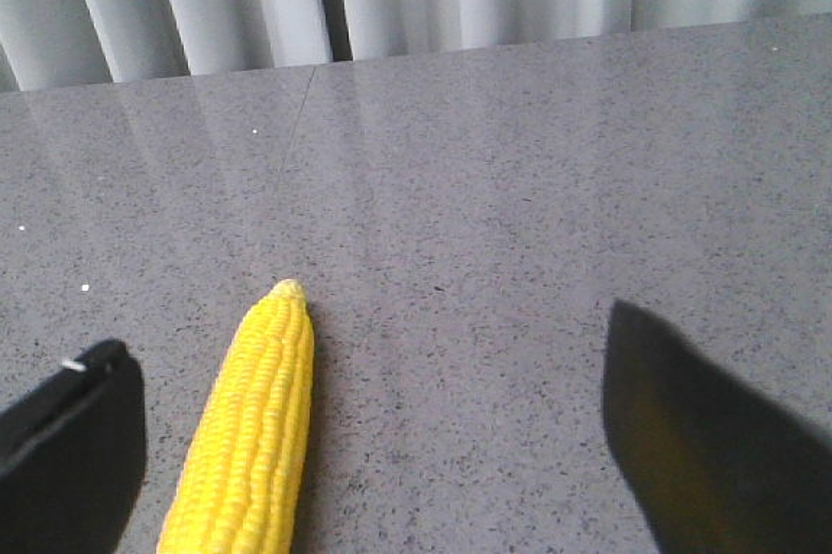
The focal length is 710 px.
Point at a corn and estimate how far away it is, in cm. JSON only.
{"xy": [235, 499], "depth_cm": 27.1}
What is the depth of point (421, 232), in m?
0.47
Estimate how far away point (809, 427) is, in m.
0.08
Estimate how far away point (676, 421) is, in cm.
9.4
